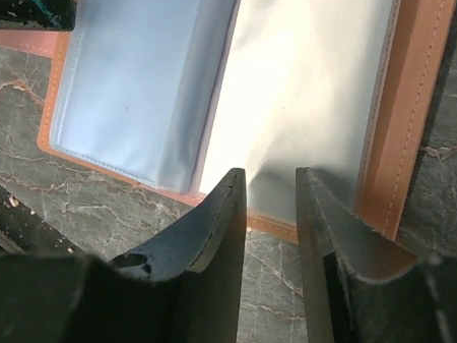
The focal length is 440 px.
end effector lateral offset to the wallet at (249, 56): Left by 0.008 m.
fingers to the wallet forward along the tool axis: 0.041 m.
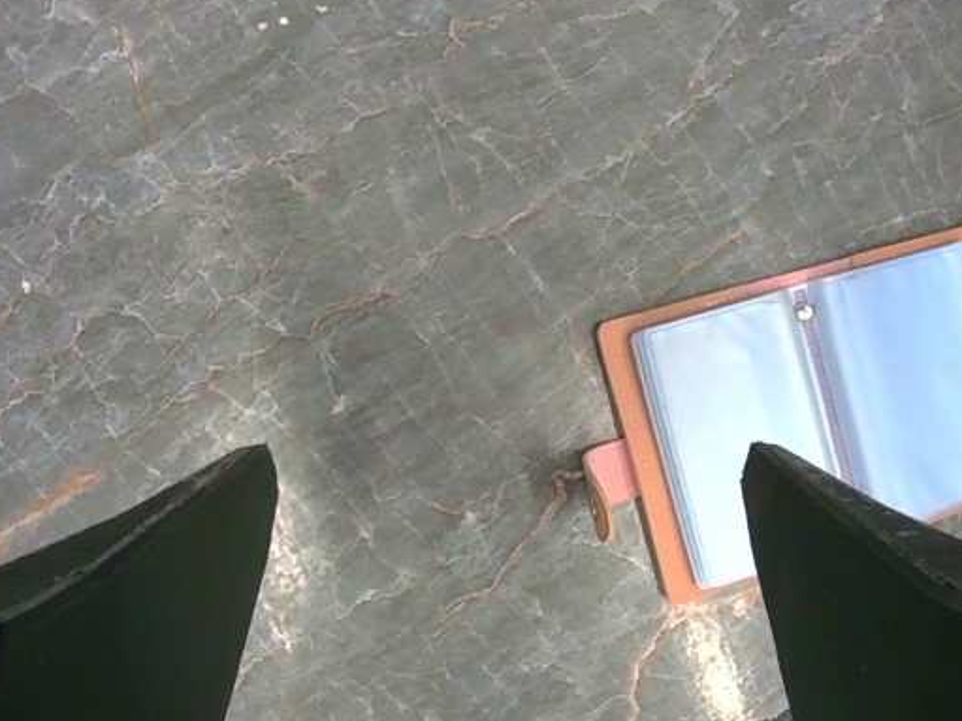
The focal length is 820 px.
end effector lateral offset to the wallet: Right by 0.120 m.
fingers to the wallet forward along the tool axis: 0.109 m.
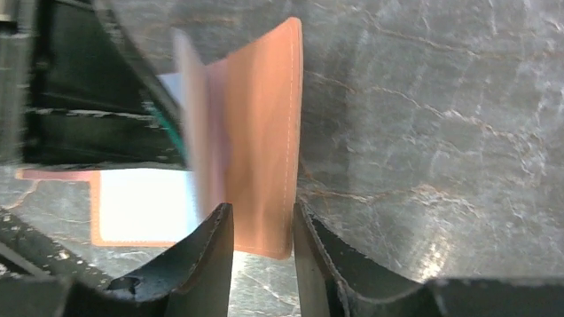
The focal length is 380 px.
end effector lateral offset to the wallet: Left by 0.013 m.
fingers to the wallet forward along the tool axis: 0.066 m.
